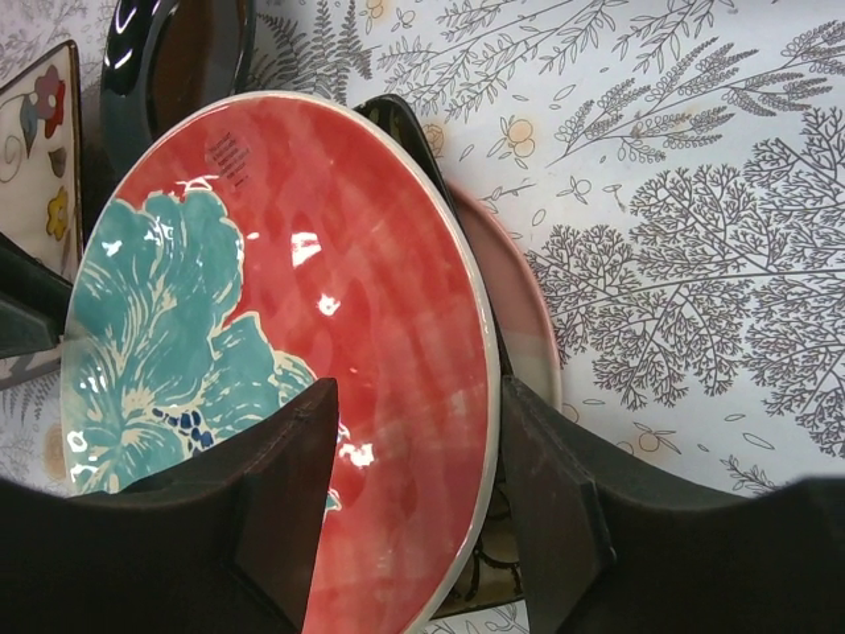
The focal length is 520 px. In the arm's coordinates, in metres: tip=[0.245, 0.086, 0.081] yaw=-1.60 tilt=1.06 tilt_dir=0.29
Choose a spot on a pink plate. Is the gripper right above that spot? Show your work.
Pink plate: at (350, 283)
Spot straight below the gripper: (434, 388)
Offset right in the picture ≈ -0.035 m
Offset up in the picture ≈ 0.036 m
Picture right, in the arm's axes = (cos(yaw), sin(yaw)) = (cos(-1.60), sin(-1.60)) = (-0.029, -1.000)
Picture up, in the arm's axes = (-sin(yaw), cos(yaw)) = (1.000, -0.029)
Move = offset right * picture right + offset up * picture up = -0.035 * (-0.029, -1.000) + 0.036 * (1.000, -0.029) = (0.037, 0.034) m
New position = tip + move = (0.245, 0.086) + (0.037, 0.034) = (0.282, 0.120) m
Distance to move = sqrt(0.037^2 + 0.034^2) = 0.050 m
Lined up (within 0.02 m)? 0.050 >= 0.02, so no
